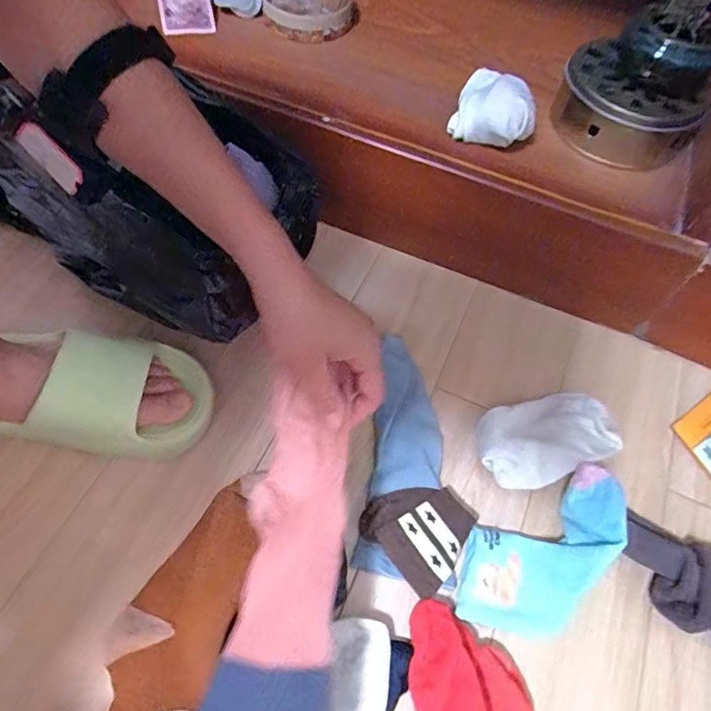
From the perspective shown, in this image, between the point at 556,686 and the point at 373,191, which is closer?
the point at 556,686

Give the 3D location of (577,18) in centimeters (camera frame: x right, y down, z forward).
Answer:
(21.9, -33.1, 50.6)

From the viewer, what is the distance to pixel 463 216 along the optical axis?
55.0cm

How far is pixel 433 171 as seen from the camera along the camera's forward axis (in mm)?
518

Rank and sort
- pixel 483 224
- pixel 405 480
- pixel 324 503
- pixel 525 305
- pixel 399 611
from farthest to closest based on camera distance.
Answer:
pixel 525 305 → pixel 483 224 → pixel 405 480 → pixel 399 611 → pixel 324 503

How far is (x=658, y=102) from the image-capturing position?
49.8 centimetres

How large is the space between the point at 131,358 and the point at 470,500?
0.342m

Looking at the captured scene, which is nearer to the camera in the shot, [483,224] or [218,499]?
[218,499]

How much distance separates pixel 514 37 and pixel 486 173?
0.876 ft

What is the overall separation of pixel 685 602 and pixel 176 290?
1.592 ft

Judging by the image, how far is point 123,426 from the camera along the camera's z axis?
0.450 meters

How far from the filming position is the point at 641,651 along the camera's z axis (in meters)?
0.431

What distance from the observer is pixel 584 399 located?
528mm

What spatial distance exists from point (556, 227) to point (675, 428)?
9.49 inches

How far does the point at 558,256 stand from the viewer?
54.5cm

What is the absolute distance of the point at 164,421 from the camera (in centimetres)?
46.8

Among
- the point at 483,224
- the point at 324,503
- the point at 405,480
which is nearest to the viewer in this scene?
the point at 324,503

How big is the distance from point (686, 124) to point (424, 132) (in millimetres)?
256

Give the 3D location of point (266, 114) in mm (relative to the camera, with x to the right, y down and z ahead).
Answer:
(-95, -257, 551)

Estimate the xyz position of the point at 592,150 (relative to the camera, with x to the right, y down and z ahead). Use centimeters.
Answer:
(24.7, -21.3, 53.5)

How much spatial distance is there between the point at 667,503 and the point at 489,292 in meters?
0.287

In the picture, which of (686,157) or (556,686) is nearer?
(556,686)

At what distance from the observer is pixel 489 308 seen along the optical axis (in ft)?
2.052
